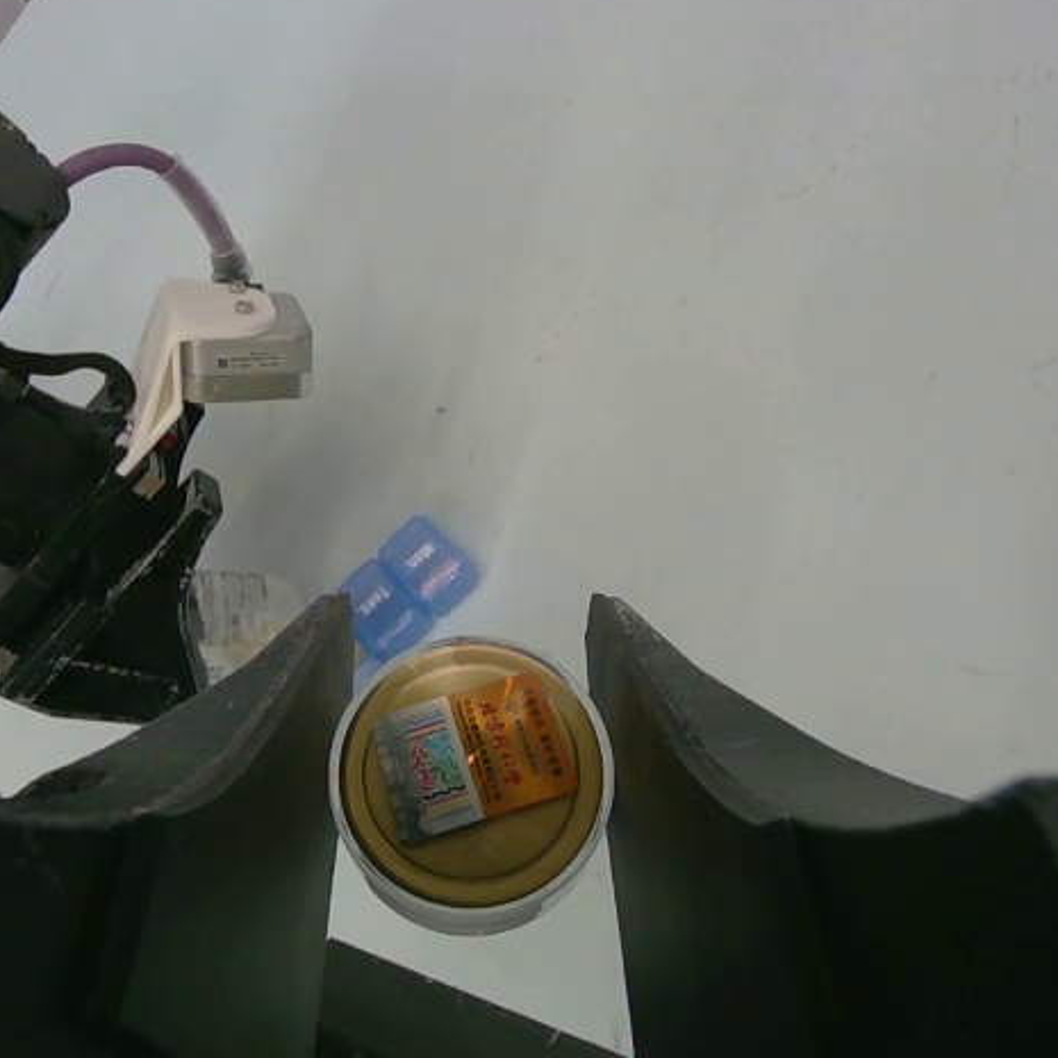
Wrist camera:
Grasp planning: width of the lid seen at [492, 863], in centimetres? About 3.4 centimetres across.
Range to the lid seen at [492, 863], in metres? The depth is 0.110 metres.
